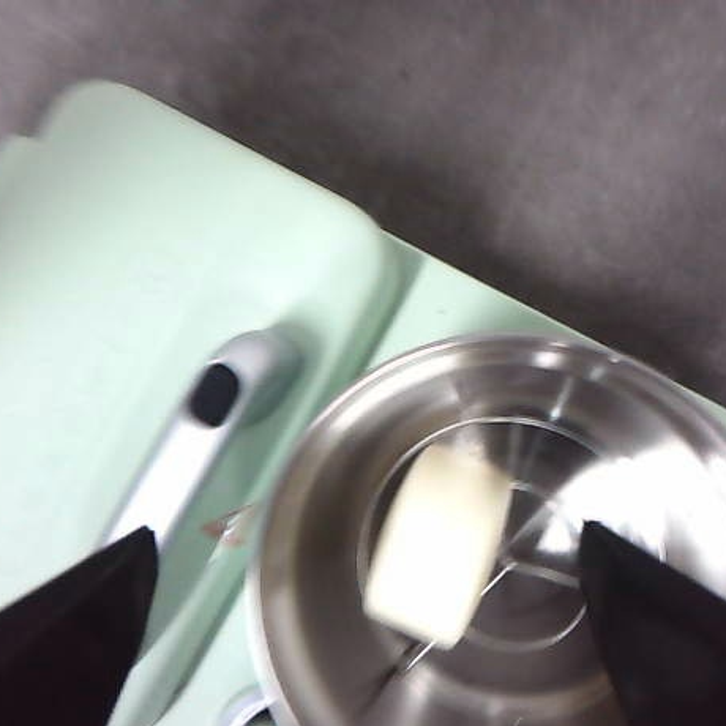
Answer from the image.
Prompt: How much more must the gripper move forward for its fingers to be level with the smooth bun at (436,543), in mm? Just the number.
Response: 76

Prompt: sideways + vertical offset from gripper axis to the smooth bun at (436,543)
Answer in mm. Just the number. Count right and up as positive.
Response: (+20, -51)

